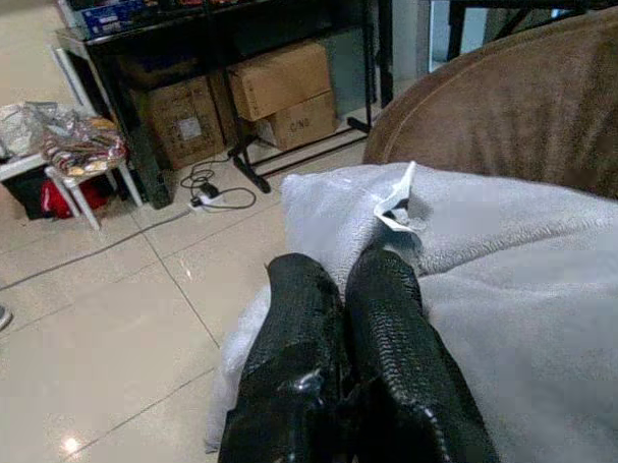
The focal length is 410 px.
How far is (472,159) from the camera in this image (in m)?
0.628

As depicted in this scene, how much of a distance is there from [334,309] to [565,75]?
2.127ft

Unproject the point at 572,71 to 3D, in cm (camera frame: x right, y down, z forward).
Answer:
(36.0, -21.8, 56.4)

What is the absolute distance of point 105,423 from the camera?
920 mm

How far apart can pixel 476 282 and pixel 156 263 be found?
138.7 centimetres

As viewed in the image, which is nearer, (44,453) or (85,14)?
(44,453)

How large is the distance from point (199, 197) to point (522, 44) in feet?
3.995

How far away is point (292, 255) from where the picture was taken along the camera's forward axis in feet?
0.284

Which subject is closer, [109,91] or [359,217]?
[359,217]

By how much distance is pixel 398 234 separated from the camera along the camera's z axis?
0.105 meters

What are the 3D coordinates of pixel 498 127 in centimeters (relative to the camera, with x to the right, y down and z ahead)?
(27.8, -15.3, 60.8)

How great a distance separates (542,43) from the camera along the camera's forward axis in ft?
1.933

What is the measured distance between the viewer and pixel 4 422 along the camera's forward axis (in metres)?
0.958

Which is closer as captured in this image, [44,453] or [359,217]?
[359,217]

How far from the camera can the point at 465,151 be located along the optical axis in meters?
0.626

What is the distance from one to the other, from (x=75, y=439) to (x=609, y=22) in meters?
1.228

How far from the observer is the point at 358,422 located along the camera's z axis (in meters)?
0.060

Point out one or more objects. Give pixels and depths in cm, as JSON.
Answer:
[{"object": "light grey pillow", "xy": [506, 266], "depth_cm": 9.1}]
